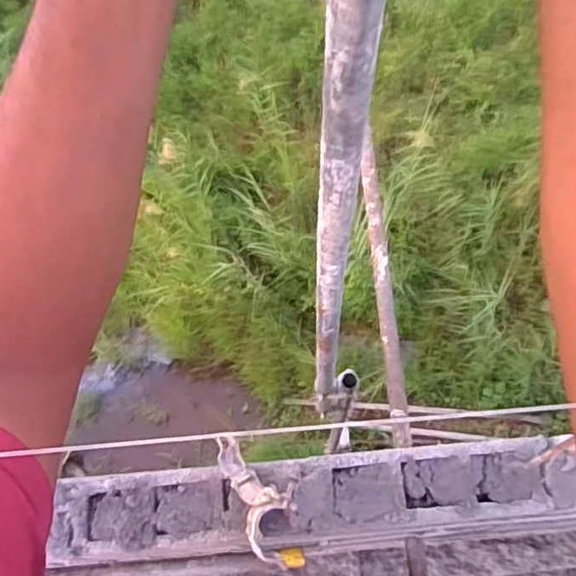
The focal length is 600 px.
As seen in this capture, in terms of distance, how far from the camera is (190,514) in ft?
3.205

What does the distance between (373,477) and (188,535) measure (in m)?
0.328

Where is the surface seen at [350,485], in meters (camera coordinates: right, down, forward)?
(0.106, 0.340, 0.987)

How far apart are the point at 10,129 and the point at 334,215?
1.812 ft

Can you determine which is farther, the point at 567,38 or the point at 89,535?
the point at 89,535

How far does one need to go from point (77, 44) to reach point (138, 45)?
3.2 cm

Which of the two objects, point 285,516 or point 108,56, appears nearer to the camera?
point 108,56

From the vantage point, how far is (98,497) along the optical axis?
3.245 feet

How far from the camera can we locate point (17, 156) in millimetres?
285

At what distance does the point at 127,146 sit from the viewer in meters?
0.316

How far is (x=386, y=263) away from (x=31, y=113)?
1.681 metres

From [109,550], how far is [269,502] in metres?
0.288

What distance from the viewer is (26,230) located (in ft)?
0.946

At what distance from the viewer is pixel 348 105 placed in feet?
2.029

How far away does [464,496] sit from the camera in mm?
972

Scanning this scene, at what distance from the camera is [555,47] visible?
31.8 centimetres

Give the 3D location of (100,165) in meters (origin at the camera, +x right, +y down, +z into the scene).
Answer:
(-0.092, -0.057, 0.305)

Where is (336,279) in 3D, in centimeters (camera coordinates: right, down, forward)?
(8.1, -0.5, 102.5)

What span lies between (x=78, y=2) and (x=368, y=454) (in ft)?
2.867

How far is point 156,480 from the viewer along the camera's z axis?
0.999 m
